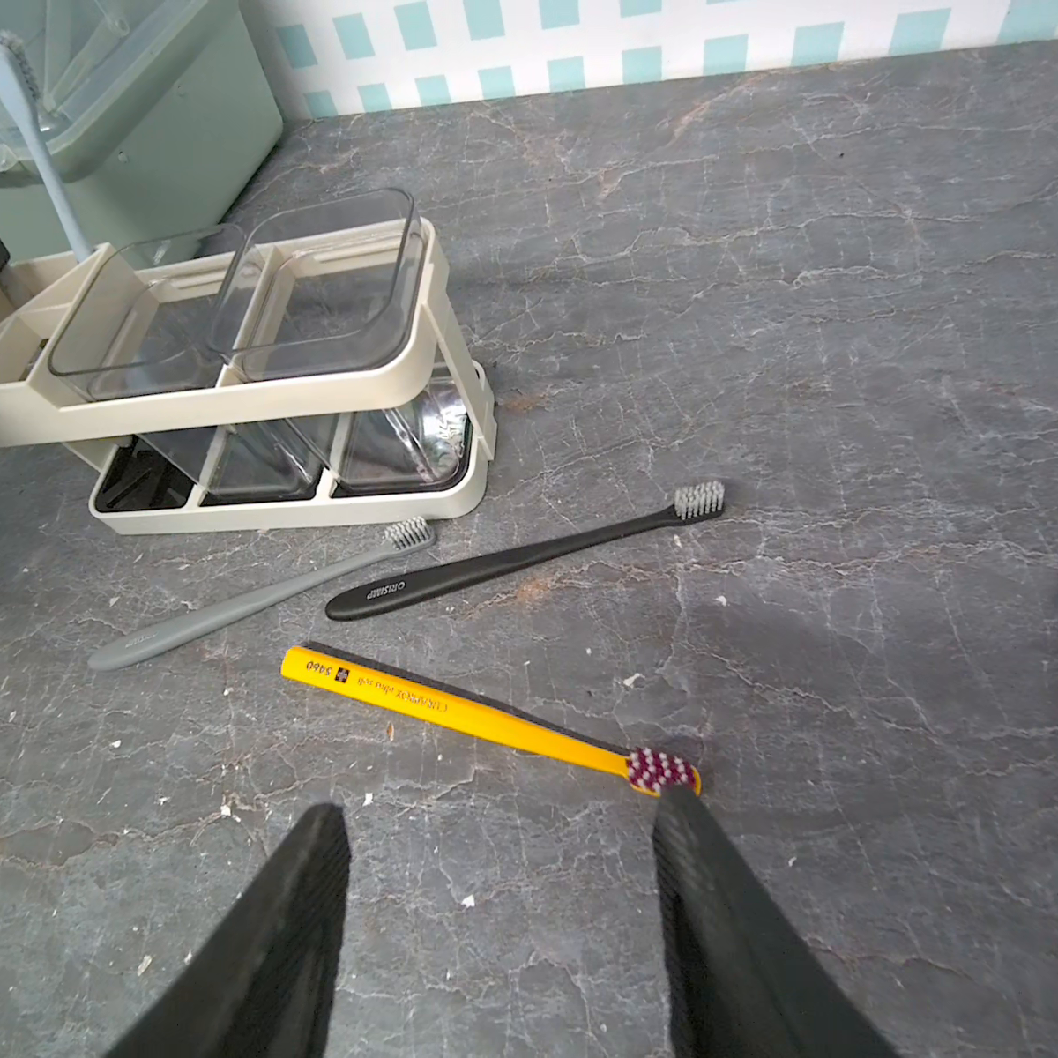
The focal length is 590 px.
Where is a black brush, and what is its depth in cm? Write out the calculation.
Location: (418, 585)
Opposite edges: (325, 611), (723, 495)
Size in pixels = sqrt((723 - 325)^2 + (611 - 495)^2) = 415 px
Actual size: about 18.4 cm
Depth = focal length * actual size / size in pixels = 590 * 18.4 / 415 = 26.2 cm
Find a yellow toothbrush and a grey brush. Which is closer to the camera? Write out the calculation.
Yellow toothbrush: pixel (600, 758), depth: about 21.9 cm
Grey brush: pixel (406, 534), depth: about 28.0 cm
Depths: 21.9 < 28.0
Closer to the camera: yellow toothbrush
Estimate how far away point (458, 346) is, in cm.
25.3
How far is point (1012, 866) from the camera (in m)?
0.180
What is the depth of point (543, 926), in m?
0.202
